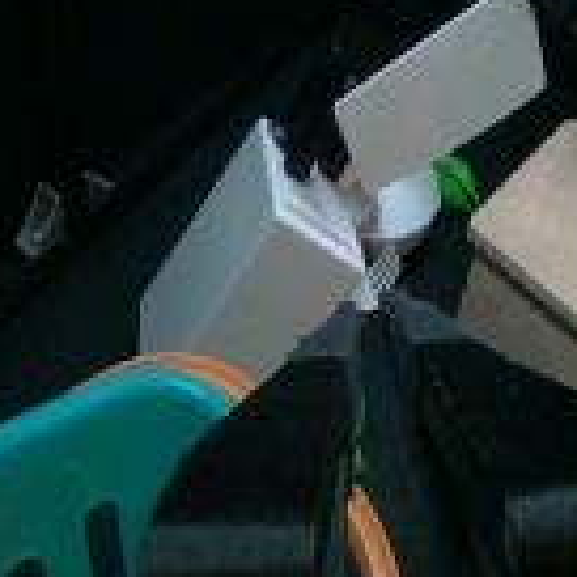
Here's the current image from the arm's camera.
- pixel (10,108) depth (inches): 19.5
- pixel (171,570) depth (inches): 2.9
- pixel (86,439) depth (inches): 11.9
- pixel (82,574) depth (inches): 12.8
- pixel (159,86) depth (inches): 25.8
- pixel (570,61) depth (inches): 36.2
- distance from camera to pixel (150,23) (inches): 24.0
